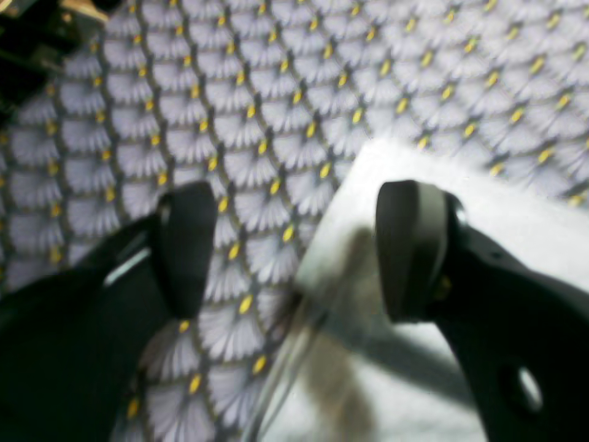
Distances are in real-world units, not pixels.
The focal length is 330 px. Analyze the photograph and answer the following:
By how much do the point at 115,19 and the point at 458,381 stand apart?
0.301 m

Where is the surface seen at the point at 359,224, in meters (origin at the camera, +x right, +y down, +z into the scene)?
(0.033, 0.002, 0.166)

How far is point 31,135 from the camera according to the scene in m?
0.199

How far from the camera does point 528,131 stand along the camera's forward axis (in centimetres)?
18.0

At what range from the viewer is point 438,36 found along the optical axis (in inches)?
8.24

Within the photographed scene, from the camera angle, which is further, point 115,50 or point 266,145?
point 115,50

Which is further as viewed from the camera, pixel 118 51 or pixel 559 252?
pixel 118 51

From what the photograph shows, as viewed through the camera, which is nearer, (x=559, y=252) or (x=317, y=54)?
(x=559, y=252)

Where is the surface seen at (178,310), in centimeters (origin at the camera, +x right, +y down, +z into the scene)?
(-3.1, 2.4, 9.0)

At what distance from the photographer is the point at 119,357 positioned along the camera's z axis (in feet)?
0.232

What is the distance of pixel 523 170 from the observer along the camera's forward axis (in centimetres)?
17.2

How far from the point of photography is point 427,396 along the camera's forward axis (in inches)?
5.37

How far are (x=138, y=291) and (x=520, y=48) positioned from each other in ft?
0.810

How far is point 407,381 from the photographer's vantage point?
139mm

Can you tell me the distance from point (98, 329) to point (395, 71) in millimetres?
202

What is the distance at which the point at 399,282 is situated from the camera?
8.7 centimetres

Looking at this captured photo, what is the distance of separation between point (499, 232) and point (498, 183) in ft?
0.090

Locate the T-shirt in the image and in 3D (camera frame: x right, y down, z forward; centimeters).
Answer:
[513,234], at (10.6, 0.6, 15.9)
